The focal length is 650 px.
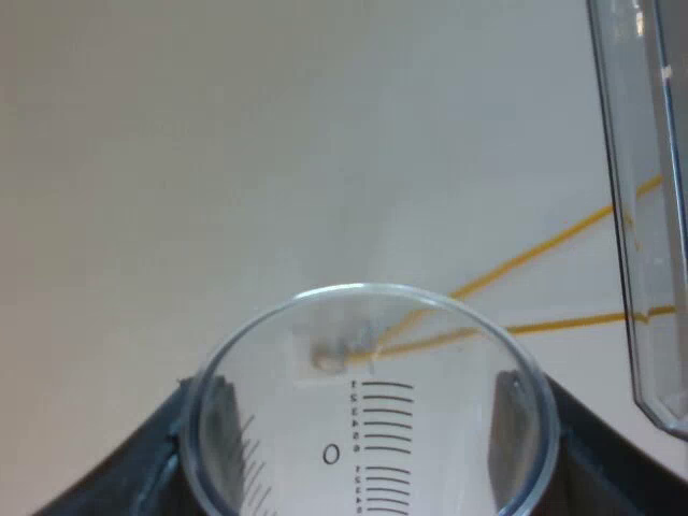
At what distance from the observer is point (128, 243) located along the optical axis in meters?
0.734

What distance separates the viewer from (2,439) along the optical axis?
723 millimetres

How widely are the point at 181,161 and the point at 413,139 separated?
27.6 cm

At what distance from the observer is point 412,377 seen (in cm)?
12.6

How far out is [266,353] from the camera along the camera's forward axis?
0.115 metres

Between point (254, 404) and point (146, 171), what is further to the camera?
point (146, 171)

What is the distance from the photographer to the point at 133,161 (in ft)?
2.390

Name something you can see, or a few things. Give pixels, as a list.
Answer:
- clear measuring glass [371, 323]
- bean hopper [645, 215]

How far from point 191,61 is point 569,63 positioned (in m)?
0.460

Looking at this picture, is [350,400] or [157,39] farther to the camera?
[157,39]

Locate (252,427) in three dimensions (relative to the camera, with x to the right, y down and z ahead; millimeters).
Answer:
(-18, 27, 115)

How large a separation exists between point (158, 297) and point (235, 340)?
2.186 ft

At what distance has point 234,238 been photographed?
2.485 ft

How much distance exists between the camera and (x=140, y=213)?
73.4 centimetres

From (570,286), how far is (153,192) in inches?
20.84

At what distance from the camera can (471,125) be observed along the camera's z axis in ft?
2.651

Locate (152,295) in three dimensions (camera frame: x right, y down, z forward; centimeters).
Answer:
(-22.8, 2.4, 74.4)

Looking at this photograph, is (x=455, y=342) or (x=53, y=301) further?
(x=53, y=301)
